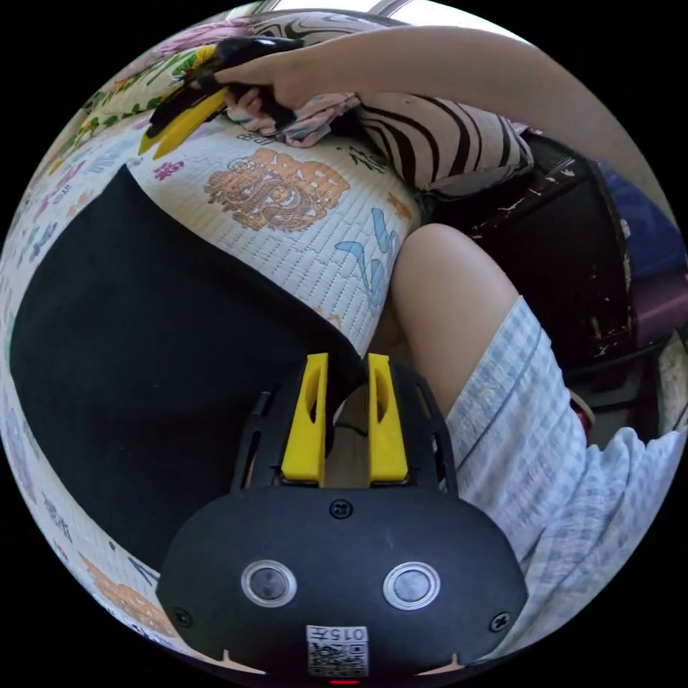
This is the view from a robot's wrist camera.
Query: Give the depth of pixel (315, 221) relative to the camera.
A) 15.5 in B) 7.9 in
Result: B)
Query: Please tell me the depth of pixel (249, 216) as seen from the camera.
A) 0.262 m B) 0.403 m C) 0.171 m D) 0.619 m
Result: C)
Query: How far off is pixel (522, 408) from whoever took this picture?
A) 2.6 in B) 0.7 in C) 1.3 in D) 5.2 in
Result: D)
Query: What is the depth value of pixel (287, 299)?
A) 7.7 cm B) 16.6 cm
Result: B)
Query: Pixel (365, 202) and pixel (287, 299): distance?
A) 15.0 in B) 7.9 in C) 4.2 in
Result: B)
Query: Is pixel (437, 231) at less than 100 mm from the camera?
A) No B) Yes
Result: A)
